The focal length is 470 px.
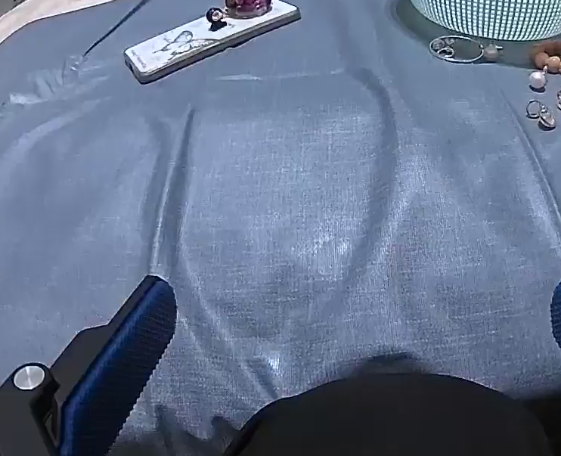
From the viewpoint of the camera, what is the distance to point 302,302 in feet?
0.700

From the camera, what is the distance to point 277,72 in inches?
13.33

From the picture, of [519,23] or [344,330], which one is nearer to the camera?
[344,330]

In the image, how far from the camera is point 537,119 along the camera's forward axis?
24.9 centimetres

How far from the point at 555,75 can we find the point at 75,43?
1.602ft

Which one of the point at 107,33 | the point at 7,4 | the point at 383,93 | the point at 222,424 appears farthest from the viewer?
the point at 7,4

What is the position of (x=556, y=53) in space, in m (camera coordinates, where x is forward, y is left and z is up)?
(0.306, -0.218, 0.136)

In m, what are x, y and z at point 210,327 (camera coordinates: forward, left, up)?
(0.213, 0.033, -0.046)

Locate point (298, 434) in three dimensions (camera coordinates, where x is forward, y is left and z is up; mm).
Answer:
(158, -4, -75)

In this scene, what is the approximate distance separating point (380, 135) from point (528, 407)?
0.559 ft

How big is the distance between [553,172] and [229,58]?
270 mm

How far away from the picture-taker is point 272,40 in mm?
383

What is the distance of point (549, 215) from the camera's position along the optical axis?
0.207m

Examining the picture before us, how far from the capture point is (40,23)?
0.583 metres

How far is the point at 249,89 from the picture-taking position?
32.5 cm

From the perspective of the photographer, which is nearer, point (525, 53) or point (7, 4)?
point (525, 53)

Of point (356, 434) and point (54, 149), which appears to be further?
point (54, 149)

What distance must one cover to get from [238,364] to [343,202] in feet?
0.324

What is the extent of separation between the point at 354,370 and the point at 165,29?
39.2 cm

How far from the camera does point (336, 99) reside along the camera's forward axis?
11.69 inches

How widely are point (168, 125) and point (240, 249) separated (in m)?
0.122

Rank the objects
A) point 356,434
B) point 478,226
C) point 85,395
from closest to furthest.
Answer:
1. point 85,395
2. point 356,434
3. point 478,226

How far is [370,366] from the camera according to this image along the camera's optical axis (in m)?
0.193
